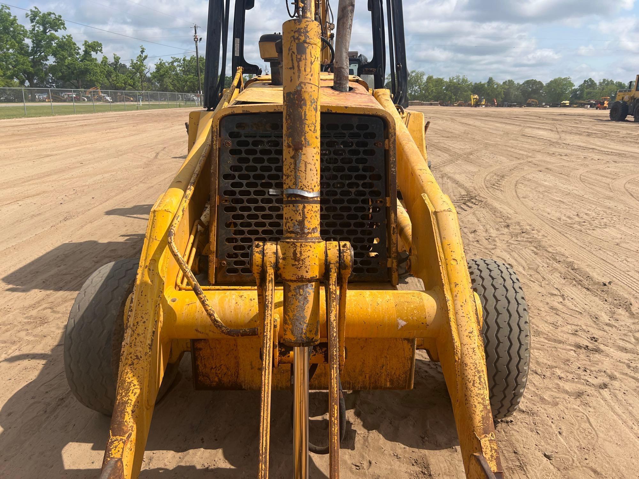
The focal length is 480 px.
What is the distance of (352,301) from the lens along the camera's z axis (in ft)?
7.32

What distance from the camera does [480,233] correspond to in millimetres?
6727

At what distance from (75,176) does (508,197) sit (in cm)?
885

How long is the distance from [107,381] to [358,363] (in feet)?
4.55

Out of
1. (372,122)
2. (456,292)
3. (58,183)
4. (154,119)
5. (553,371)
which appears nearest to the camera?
(456,292)

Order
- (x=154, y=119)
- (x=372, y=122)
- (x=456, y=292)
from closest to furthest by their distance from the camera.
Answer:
(x=456, y=292) < (x=372, y=122) < (x=154, y=119)

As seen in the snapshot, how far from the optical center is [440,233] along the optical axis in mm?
2445

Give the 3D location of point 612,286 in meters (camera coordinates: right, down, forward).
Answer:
(3.06, 0.49, 5.05)

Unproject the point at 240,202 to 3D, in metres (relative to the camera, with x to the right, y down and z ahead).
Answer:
(-0.46, -0.21, 2.80)

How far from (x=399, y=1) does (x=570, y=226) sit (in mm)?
4560

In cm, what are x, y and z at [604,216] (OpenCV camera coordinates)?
(452, -36, 768)

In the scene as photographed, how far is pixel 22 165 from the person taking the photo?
11.2m

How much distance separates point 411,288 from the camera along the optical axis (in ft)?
15.8

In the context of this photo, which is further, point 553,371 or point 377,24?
point 377,24

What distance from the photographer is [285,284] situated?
5.87 ft

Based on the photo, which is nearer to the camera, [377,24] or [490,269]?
[490,269]

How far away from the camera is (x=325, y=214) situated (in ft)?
9.23

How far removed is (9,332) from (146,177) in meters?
7.07

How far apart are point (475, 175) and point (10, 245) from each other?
9.09 meters

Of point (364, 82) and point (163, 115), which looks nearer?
point (364, 82)

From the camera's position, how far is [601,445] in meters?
2.82

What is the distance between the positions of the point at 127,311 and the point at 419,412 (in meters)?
1.86

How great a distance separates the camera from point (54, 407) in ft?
10.2
